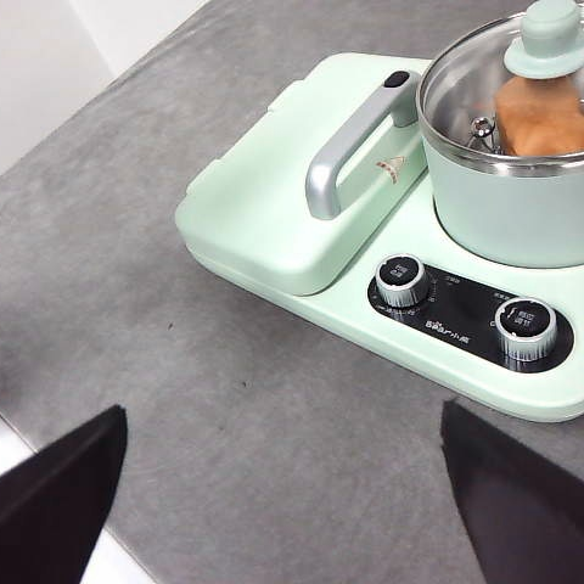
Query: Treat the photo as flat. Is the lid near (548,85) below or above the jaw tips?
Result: Above
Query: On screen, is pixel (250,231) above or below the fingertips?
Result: Above
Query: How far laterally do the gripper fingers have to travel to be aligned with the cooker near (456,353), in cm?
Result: right: 10.7
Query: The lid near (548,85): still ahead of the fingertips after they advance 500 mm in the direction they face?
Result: Nope
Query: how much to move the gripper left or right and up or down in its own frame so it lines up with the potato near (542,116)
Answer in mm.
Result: right: 152, up: 50
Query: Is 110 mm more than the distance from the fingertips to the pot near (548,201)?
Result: Nope
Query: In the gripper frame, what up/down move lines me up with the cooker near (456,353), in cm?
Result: down: 8.8
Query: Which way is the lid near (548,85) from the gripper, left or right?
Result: right
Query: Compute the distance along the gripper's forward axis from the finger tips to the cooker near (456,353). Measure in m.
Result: 0.200
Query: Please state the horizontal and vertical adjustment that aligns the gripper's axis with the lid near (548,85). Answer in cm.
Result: right: 15.6, up: 6.7
